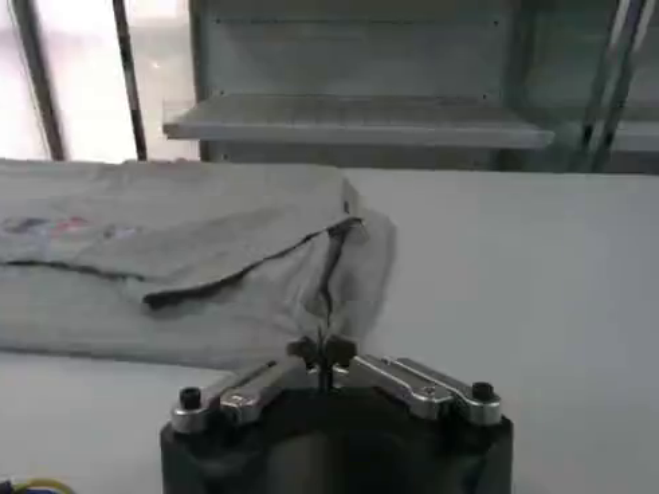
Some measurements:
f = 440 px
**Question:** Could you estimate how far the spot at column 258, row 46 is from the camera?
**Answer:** 1.305 m

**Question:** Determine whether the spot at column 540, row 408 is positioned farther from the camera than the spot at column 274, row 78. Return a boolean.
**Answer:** false

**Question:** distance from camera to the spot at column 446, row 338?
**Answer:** 0.250 m

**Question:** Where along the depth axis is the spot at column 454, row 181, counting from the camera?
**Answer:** 0.484 m

